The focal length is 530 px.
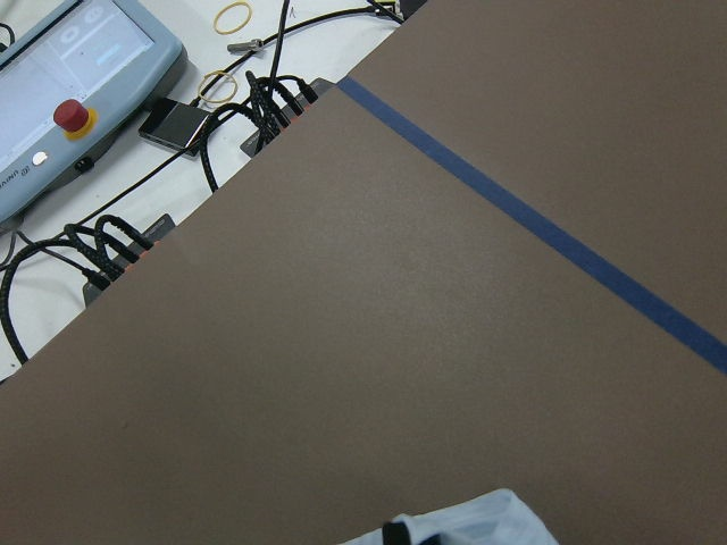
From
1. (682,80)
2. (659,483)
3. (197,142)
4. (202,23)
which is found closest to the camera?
(659,483)

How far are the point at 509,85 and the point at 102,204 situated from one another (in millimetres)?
383

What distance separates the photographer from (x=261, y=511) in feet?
0.755

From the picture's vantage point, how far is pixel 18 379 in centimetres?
30.1

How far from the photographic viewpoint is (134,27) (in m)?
0.543

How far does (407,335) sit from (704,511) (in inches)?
5.12

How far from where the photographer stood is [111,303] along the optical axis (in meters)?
0.304

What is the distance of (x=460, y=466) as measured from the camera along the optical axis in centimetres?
21.5

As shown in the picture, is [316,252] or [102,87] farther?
[102,87]

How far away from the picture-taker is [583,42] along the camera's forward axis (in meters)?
0.289

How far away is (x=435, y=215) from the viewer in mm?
269

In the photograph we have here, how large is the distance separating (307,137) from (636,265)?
0.632 ft

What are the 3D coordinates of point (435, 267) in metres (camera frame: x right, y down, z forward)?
(0.034, -0.002, 0.256)

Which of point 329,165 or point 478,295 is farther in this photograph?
point 329,165

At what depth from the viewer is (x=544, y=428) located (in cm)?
21.2

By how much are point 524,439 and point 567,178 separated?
12.7 centimetres

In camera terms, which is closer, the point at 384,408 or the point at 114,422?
the point at 384,408

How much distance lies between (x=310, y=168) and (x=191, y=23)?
37.9 cm

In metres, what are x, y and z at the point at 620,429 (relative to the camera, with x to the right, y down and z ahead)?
(0.100, 0.062, 0.204)

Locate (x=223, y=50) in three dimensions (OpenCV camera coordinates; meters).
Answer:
(-0.146, -0.227, 0.540)

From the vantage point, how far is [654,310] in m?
0.219

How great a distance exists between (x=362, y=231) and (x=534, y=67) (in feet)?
0.436

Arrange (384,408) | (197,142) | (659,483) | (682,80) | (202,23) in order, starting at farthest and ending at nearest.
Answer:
(202,23)
(197,142)
(682,80)
(384,408)
(659,483)
